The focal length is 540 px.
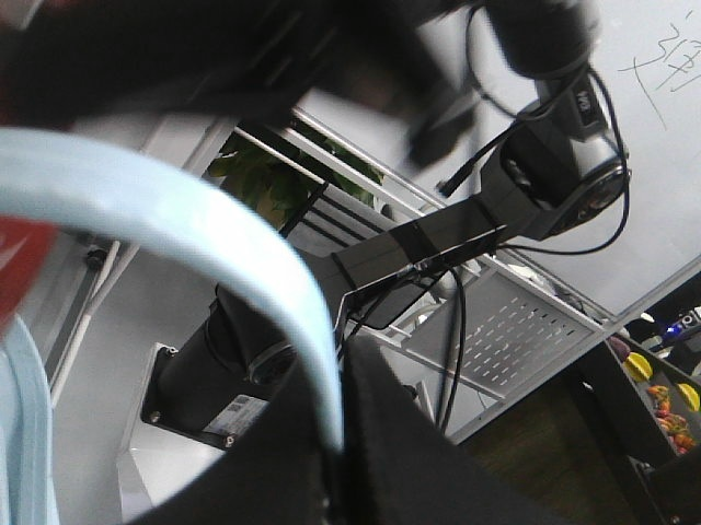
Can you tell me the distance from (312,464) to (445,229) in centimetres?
43.2

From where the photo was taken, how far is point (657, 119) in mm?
979

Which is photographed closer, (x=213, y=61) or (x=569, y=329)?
(x=213, y=61)

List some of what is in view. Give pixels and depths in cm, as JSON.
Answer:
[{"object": "basket handle", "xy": [187, 213], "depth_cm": 7.9}]

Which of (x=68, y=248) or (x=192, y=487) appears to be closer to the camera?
(x=192, y=487)

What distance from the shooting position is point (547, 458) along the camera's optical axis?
135.3 cm

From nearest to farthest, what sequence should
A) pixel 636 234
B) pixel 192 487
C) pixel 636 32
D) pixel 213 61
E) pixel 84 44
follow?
pixel 192 487 < pixel 84 44 < pixel 213 61 < pixel 636 32 < pixel 636 234

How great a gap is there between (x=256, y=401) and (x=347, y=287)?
0.13 m

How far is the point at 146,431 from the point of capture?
1.474 ft

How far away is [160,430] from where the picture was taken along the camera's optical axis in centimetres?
46.2

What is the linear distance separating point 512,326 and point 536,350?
0.11m

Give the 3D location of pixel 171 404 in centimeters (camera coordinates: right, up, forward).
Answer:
(-14.4, -14.6, 47.3)

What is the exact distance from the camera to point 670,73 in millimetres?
931

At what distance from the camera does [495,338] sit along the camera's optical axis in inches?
50.68

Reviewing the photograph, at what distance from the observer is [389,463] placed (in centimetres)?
7.2

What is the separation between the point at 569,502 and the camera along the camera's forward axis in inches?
50.28

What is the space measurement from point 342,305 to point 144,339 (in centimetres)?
99.5

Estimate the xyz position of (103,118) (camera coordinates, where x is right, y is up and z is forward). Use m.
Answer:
(-0.067, 0.034, 0.156)
